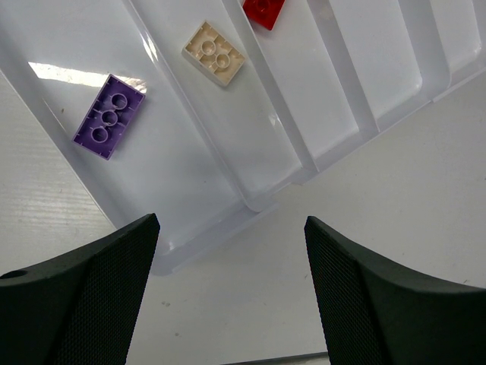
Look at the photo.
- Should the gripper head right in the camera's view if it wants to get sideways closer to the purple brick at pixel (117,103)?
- No.
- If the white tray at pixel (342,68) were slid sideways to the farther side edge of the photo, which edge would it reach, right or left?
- Left.
